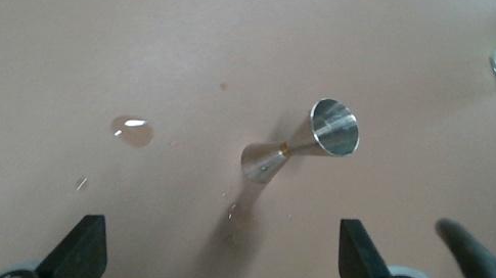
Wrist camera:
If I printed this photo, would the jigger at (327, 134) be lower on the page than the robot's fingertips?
No.

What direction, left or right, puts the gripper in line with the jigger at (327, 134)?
Right.

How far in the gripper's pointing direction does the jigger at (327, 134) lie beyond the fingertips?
169mm.

